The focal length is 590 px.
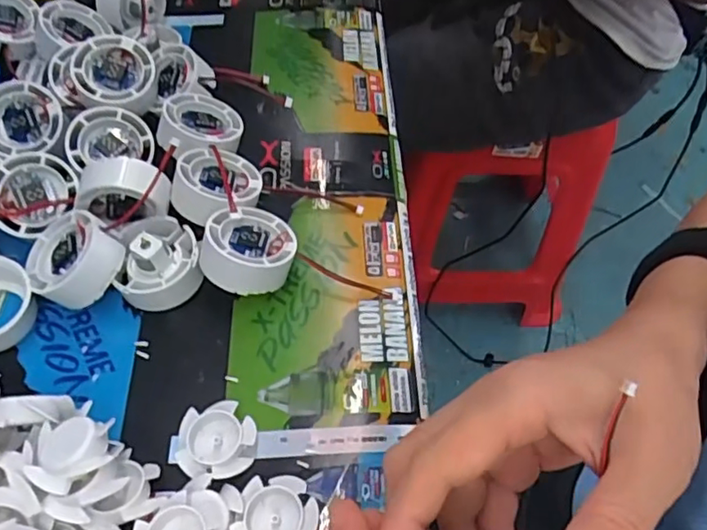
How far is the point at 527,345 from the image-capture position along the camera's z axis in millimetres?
1164

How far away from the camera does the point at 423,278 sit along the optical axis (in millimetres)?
1043

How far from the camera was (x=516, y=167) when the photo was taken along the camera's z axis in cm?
87.5

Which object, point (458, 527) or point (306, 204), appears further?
point (306, 204)

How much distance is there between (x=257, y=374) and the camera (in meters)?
0.34

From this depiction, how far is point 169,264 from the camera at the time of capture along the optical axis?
361mm

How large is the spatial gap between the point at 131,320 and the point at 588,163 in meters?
0.71

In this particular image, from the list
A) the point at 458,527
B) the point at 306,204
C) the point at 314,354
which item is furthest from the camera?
the point at 306,204

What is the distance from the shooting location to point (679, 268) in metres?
0.28

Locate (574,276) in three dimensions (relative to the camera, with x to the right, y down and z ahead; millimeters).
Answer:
(480, 25, 1284)

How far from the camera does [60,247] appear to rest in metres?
0.35

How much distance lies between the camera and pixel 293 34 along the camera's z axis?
507 mm

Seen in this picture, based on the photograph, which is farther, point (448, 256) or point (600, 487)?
point (448, 256)

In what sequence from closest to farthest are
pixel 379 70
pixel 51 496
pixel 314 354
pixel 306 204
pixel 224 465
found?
1. pixel 51 496
2. pixel 224 465
3. pixel 314 354
4. pixel 306 204
5. pixel 379 70

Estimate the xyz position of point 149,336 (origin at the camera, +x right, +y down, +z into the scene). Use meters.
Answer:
(-0.121, 0.042, 0.354)

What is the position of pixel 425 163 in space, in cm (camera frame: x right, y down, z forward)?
(9.9, -13.9, 81.3)

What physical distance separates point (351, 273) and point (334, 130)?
0.422ft

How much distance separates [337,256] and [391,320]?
0.183 feet

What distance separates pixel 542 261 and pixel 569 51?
17.42 inches

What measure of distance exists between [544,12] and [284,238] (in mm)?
490

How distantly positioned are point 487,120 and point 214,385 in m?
0.55

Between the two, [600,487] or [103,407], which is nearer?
[600,487]

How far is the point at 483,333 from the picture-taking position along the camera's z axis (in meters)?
1.15
